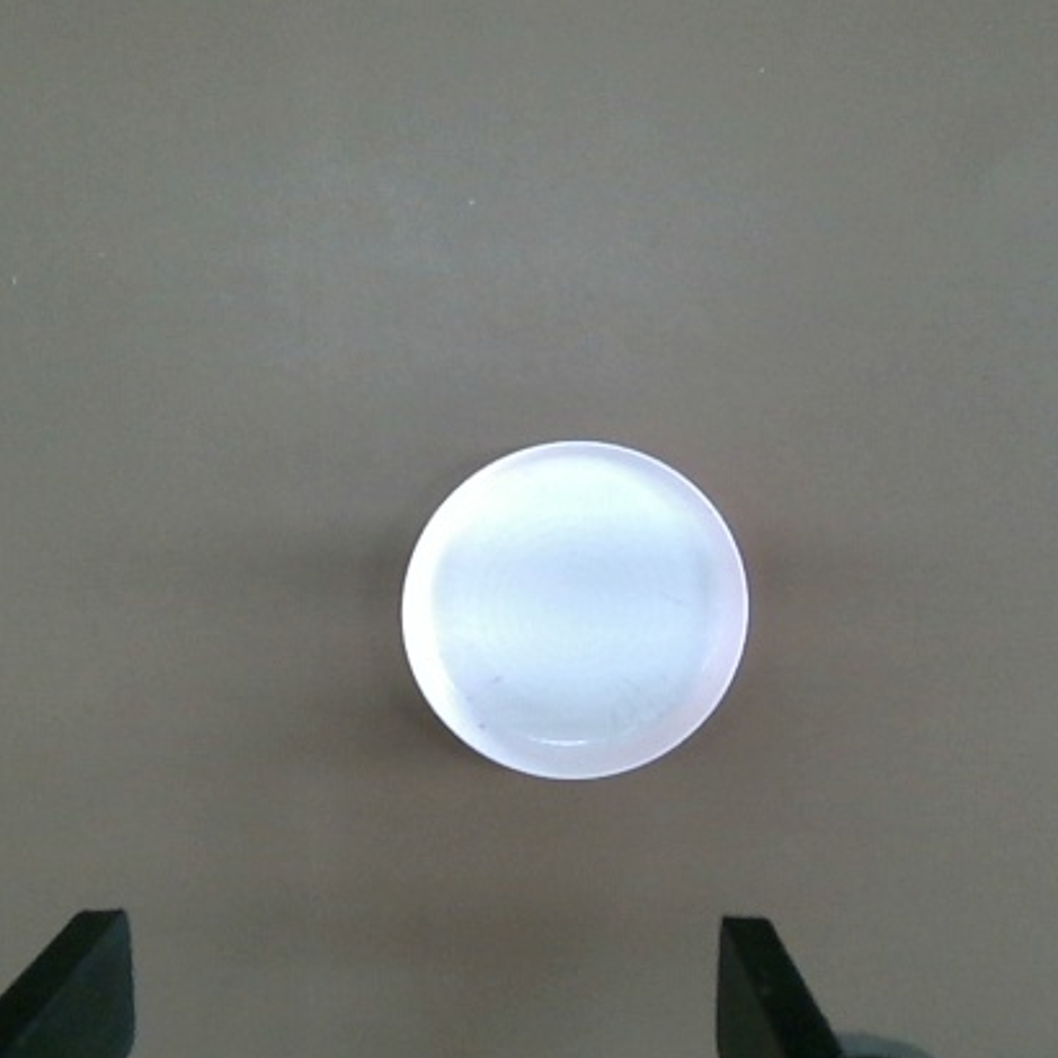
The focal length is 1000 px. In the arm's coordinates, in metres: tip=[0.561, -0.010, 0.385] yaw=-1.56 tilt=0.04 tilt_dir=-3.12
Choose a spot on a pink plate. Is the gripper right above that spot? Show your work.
Pink plate: pixel (576, 612)
Spot straight below the gripper: (474, 575)
Gap right in the picture ~ 0.056 m
Gap up in the picture ~ -0.023 m
Picture right, in the arm's axes = (cos(yaw), sin(yaw)) = (cos(-1.56), sin(-1.56)) = (0.011, -1.000)
Picture up, in the arm's axes = (-sin(yaw), cos(yaw)) = (1.000, 0.011)
Move = gap right * picture right + gap up * picture up = 0.056 * (0.011, -1.000) + (-0.023) * (1.000, 0.011) = (-0.022, -0.056) m
Target = tip + move = (0.561, -0.010) + (-0.022, -0.056) = (0.539, -0.066) m
Length of the move = sqrt((-0.022)**2 + (-0.056)**2) = 0.060 m
Lined up (within 0.02 m)? 0.060 >= 0.02, so no
